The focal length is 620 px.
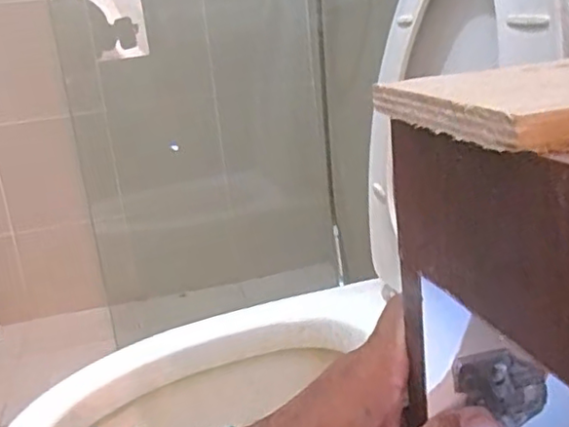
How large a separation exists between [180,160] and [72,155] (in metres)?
0.294

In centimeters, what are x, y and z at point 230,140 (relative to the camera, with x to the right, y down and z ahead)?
(-15.2, -20.6, 173.7)

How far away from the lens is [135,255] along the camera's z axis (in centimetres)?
181.8

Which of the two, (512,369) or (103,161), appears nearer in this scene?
(512,369)

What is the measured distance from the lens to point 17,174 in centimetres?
166.8

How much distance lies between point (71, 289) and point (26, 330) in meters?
0.170

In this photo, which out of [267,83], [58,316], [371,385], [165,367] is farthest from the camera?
[58,316]

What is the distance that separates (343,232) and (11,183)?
0.905m

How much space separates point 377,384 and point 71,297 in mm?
1664

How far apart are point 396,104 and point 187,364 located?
1.800ft

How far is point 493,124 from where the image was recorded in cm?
19.3

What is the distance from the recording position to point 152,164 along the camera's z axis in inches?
69.50

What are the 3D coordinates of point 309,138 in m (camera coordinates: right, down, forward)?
(0.067, -0.202, 1.659)

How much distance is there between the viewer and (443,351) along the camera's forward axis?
0.303m

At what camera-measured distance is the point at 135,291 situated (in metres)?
1.861

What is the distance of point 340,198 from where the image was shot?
1583 mm

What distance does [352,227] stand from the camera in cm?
162.6

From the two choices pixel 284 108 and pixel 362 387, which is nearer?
pixel 362 387

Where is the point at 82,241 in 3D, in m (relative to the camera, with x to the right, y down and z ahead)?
(-0.573, 0.078, 1.753)

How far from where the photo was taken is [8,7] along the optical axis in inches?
60.35

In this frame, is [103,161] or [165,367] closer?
[165,367]

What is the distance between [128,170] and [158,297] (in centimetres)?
40.2

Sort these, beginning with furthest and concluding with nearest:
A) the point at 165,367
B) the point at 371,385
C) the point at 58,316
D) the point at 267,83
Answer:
the point at 58,316 → the point at 267,83 → the point at 165,367 → the point at 371,385
